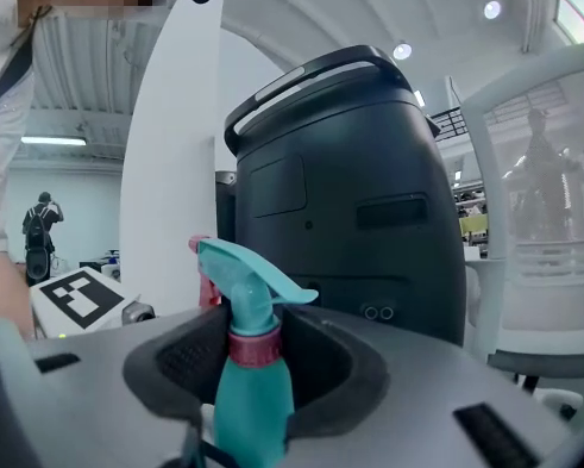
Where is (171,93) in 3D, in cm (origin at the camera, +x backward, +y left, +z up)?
(-34.9, 32.7, 40.3)

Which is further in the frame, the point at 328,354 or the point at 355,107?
the point at 355,107

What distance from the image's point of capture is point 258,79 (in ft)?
6.104

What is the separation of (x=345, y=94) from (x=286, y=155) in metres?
0.180

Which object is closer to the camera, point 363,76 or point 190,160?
point 363,76

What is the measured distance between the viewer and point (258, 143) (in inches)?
16.49

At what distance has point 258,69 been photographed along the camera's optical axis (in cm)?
188.6

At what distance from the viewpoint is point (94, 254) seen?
2.045 m

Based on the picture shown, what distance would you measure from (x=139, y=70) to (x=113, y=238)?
112.69 inches

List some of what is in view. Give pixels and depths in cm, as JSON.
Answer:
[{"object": "dark pink collar", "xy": [253, 349], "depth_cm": 9.2}]

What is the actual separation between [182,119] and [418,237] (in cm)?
60.2

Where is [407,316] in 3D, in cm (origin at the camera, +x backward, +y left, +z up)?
(-27.0, -19.2, -13.4)

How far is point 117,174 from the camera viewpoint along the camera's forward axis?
7.783ft

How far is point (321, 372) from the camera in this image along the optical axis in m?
0.077

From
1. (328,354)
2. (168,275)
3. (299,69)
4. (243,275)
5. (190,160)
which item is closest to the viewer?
(328,354)

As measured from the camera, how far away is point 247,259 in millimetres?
95

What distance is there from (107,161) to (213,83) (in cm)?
383.3

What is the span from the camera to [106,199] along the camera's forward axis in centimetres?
223.6
